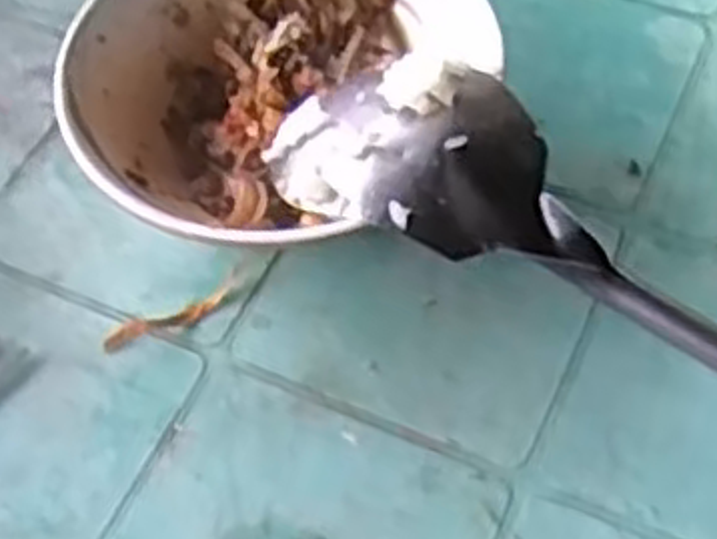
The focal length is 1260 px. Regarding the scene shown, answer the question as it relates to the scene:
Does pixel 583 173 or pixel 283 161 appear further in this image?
pixel 583 173

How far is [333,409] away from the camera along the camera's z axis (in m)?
0.404

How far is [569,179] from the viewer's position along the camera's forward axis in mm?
452

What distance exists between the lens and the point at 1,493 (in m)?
0.389

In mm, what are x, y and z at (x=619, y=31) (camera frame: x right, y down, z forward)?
(103, -94, 494)

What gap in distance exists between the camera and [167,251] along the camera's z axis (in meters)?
0.438

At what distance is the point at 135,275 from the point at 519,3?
0.634ft

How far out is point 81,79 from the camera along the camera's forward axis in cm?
42.7

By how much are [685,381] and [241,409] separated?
0.141 metres

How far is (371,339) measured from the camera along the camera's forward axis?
16.44 inches

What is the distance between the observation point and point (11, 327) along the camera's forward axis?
0.420 meters

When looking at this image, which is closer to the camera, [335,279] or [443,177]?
[443,177]

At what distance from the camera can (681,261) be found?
430 millimetres

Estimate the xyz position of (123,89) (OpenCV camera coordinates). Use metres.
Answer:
(-0.084, -0.064, 0.442)

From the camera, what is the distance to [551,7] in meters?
0.503

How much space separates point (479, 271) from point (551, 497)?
0.274 feet

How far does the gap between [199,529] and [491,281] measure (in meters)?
0.128

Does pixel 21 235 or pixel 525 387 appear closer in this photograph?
pixel 525 387

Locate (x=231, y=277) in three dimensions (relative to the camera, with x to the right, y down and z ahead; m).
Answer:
(-0.044, 0.003, 0.431)

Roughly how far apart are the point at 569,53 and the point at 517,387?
5.84 inches

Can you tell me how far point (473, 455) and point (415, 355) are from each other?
3.9 cm
